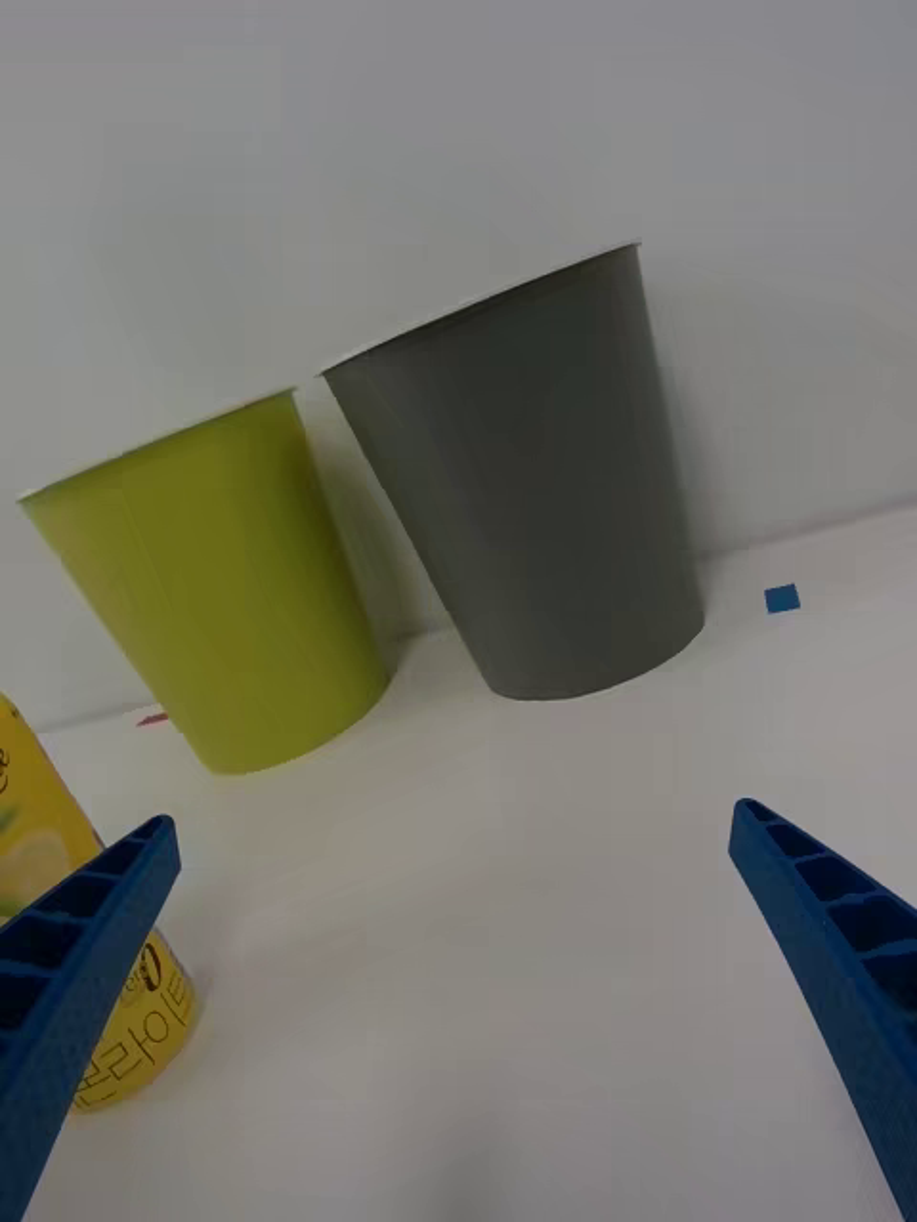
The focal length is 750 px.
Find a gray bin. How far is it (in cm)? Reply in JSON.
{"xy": [535, 464], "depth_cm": 39.7}
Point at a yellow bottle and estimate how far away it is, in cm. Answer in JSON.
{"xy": [42, 833], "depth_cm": 25.0}
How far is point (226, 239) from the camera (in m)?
0.557
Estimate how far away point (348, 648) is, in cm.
53.8
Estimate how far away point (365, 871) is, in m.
0.370
